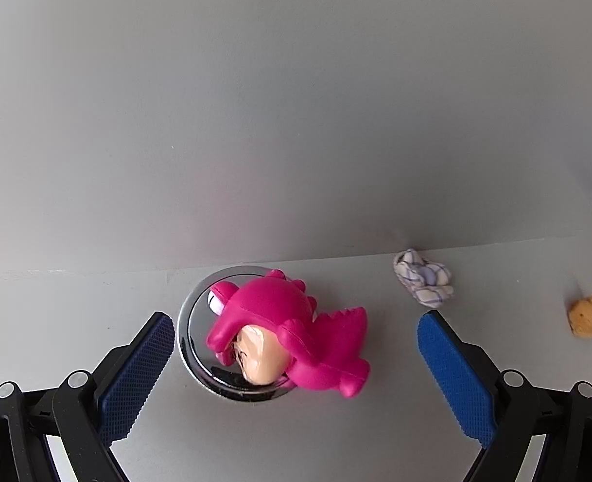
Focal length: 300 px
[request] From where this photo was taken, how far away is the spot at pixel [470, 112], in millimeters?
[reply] 105 mm
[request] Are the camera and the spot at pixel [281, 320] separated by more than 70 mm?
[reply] yes
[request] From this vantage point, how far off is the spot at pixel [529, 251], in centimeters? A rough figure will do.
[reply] 22 cm
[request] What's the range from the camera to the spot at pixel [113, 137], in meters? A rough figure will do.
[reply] 0.09 m
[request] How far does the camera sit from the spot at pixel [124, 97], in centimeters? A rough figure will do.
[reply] 8 cm
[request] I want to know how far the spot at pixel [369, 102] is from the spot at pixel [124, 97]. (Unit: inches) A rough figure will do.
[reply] 3 in
